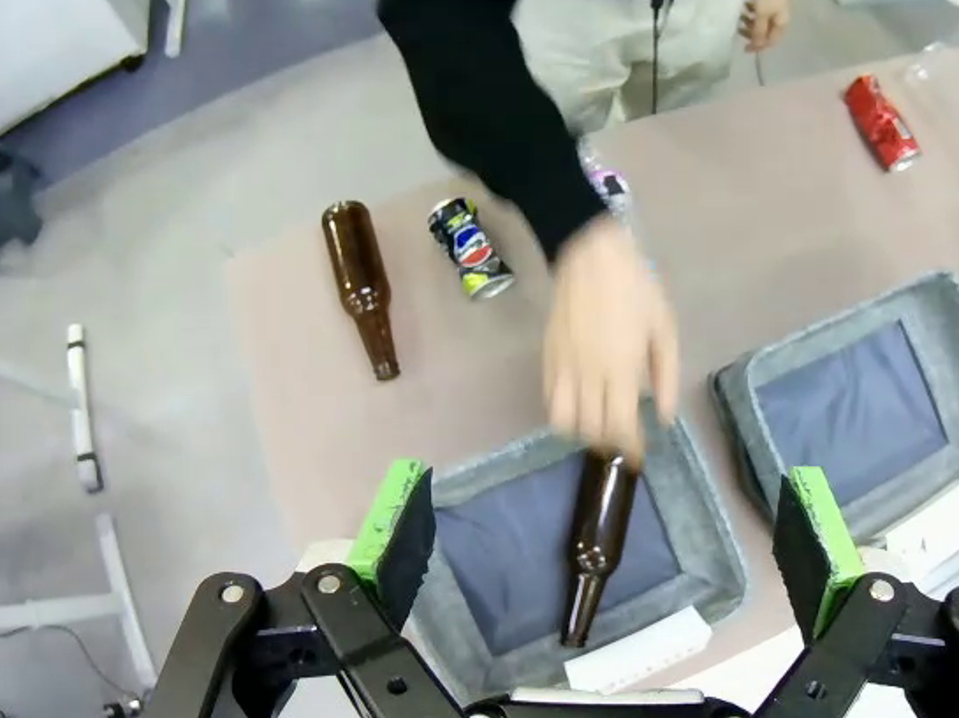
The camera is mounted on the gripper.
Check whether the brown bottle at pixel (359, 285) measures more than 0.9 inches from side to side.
yep
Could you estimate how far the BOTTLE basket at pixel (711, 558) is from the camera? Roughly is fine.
23 inches
